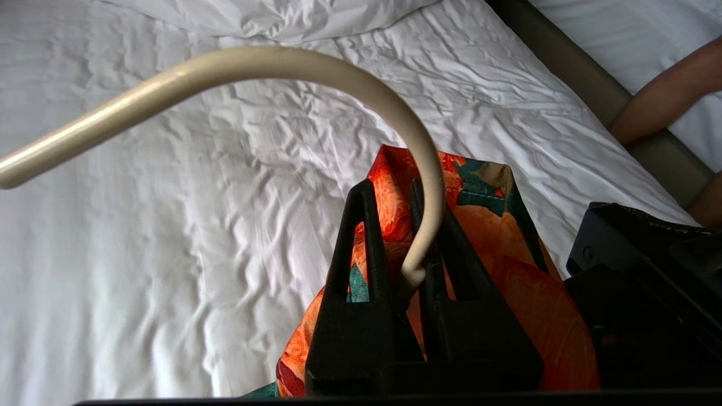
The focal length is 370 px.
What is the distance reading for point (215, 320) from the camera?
1.533ft

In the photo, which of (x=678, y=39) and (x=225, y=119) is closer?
(x=225, y=119)

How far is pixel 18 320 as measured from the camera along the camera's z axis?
436 millimetres

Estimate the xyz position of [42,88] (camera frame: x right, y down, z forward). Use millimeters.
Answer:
(-575, -212, 649)

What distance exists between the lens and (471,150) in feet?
2.198

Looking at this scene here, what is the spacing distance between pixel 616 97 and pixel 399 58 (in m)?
1.008

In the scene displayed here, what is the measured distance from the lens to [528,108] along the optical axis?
0.753m

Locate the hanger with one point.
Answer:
(271, 62)

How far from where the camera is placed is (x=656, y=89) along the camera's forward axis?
1158 millimetres

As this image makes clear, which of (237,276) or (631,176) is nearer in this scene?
(237,276)

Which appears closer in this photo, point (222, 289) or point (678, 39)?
point (222, 289)

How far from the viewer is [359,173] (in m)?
0.615

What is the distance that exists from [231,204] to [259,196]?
0.044 meters

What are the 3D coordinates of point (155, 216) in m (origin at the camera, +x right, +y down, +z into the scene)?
(-0.306, 0.014, 0.537)

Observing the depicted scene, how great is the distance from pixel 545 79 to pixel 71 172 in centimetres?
93.0

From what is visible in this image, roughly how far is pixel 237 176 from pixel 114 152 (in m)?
0.206

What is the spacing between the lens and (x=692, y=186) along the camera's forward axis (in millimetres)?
1193

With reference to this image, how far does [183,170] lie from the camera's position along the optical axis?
23.11 inches
